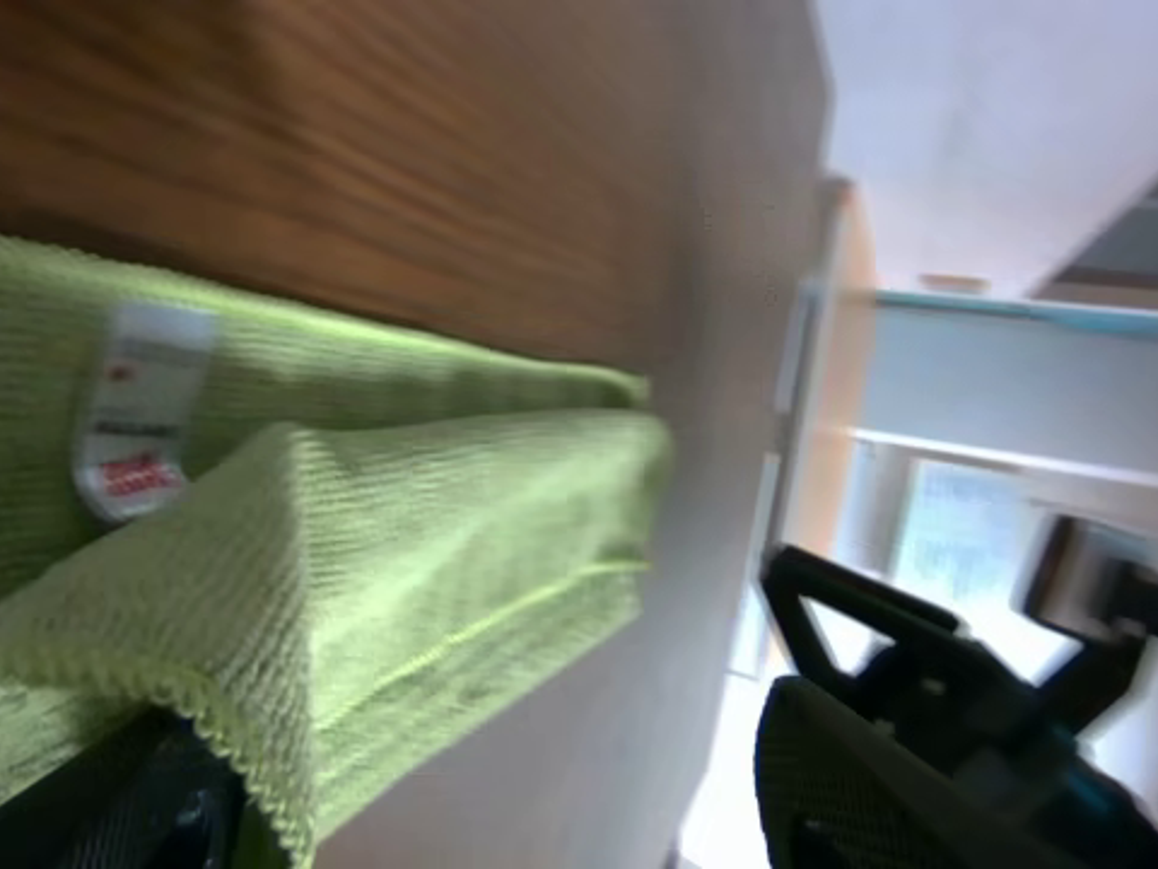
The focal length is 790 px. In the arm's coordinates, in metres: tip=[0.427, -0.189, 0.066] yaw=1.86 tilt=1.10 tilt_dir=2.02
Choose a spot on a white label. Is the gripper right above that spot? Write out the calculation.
White label: at (129, 474)
Spot straight below the gripper: (71, 569)
Gap right in the picture: about 0.012 m
Gap up in the picture: about 0.013 m
Picture right, in the arm's axes = (cos(yaw), sin(yaw)) = (cos(1.86), sin(1.86)) = (-0.285, 0.958)
Picture up, in the arm's axes = (-sin(yaw), cos(yaw)) = (-0.958, -0.285)
Move = gap right * picture right + gap up * picture up = 0.012 * (-0.285, 0.958) + 0.013 * (-0.958, -0.285) = (-0.016, 0.008) m
Target = tip + move = (0.427, -0.189) + (-0.016, 0.008) = (0.411, -0.181) m
Distance to move = sqrt((-0.016)^2 + 0.008^2) = 0.018 m
Lined up (within 0.02 m)? 0.018 < 0.02, so yes
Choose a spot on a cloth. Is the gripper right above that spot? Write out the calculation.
Cloth: at (389, 563)
Spot straight below the gripper: (71, 569)
Gap right in the picture: about 0.057 m
Gap up in the picture: about -0.018 m
Picture right, in the arm's axes = (cos(yaw), sin(yaw)) = (cos(1.86), sin(1.86)) = (-0.285, 0.958)
Picture up, in the arm's axes = (-sin(yaw), cos(yaw)) = (-0.958, -0.285)
Move = gap right * picture right + gap up * picture up = 0.057 * (-0.285, 0.958) + (-0.018) * (-0.958, -0.285) = (0.001, 0.060) m
Target = tip + move = (0.427, -0.189) + (0.001, 0.060) = (0.428, -0.129) m
Distance to move = sqrt(0.001^2 + 0.060^2) = 0.060 m
Lined up (within 0.02 m)? 0.060 >= 0.02, so no
